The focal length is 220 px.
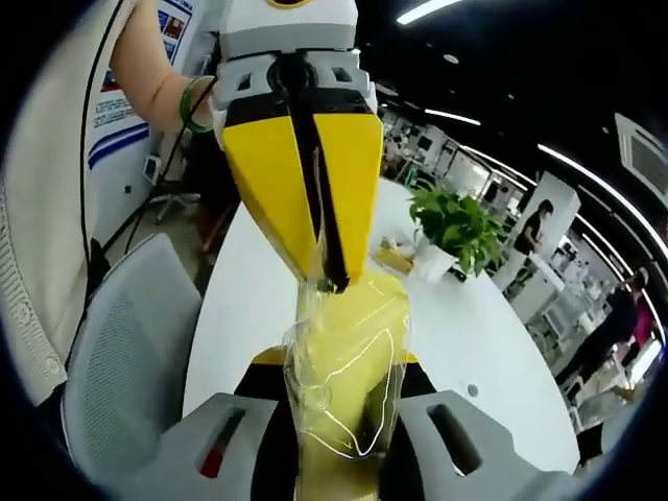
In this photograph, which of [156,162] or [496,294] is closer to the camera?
[496,294]

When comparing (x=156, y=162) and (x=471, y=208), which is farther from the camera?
(x=156, y=162)

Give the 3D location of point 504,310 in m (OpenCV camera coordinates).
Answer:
(0.745, 0.281, 0.732)

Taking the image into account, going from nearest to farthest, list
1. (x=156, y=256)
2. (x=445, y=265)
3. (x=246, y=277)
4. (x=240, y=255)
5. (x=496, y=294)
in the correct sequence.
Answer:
(x=156, y=256), (x=246, y=277), (x=240, y=255), (x=445, y=265), (x=496, y=294)

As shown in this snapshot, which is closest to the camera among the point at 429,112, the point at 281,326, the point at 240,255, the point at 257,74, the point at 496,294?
the point at 257,74

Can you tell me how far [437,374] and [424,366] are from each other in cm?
4.2

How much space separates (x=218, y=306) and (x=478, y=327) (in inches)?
29.53

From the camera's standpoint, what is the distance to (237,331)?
1.163ft

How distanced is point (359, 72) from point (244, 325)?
16.24 inches

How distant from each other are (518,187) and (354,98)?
571.3 cm

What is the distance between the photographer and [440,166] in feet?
16.178

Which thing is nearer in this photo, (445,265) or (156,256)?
(156,256)

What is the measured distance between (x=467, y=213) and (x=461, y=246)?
103mm

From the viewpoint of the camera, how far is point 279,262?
1.790ft

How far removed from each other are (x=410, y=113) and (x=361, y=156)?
618.7 cm

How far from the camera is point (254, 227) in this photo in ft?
2.070

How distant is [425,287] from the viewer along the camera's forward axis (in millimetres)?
675

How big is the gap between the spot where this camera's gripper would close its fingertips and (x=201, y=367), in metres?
0.303

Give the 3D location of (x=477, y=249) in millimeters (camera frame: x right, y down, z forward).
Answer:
(455, 10, 603)

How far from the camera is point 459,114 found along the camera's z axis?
391.1cm

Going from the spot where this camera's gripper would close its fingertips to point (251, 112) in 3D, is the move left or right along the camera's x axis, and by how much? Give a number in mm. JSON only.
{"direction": "left", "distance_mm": 41}

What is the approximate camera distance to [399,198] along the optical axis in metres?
1.451

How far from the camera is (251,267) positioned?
496 millimetres

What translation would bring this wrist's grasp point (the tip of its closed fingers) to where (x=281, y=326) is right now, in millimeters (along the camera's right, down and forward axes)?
(-117, 99, 273)

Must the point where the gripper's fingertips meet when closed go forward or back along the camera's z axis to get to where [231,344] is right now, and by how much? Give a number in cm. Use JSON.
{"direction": "forward", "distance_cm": 19.9}

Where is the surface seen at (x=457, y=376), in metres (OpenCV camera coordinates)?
(0.297, 0.315, 0.407)

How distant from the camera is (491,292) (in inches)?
32.26
